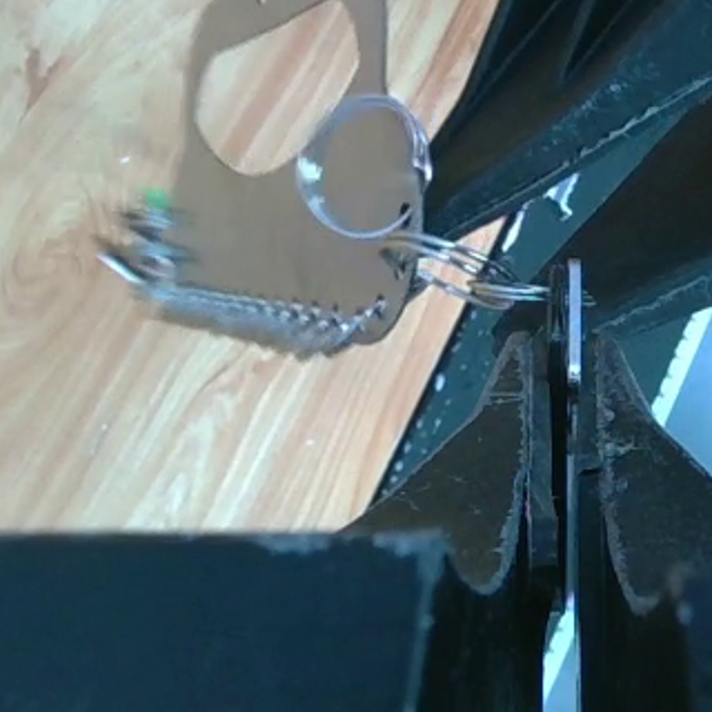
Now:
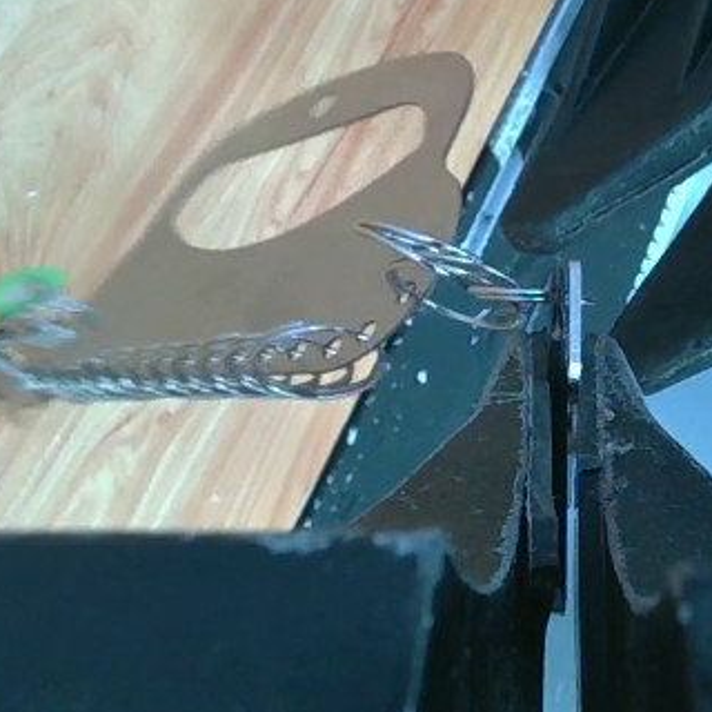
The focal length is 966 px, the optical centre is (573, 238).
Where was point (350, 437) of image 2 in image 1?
[438, 382]
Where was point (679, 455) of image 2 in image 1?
on the gripper
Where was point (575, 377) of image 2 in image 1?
on the gripper
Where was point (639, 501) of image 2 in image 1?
on the gripper
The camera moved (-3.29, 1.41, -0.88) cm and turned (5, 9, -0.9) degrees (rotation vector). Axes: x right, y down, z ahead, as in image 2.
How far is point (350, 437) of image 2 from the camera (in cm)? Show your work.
Same point in image 1: (438, 382)
Lens distortion: small
With the camera's turn undone = (438, 382) rotated by (-5, -9, 0.9) degrees = (271, 473)
Shift in x = 271 − 350 = -79 px
Pixels from centre = 271 − 573 = -302 px
Depth = (focal length × move right − pixels from centre × move ahead) ÷ shift = (966 × (-3.29) − (-302) × (-0.88)) ÷ (-79) = (-3178.14 − 265.76) ÷ (-79) = -3443.9 ÷ (-79) = 43.6 cm
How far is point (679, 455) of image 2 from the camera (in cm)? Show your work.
Same point in image 1: it moves with the camera, so can't triangulate
Depth by eye ≈ 9.7 cm
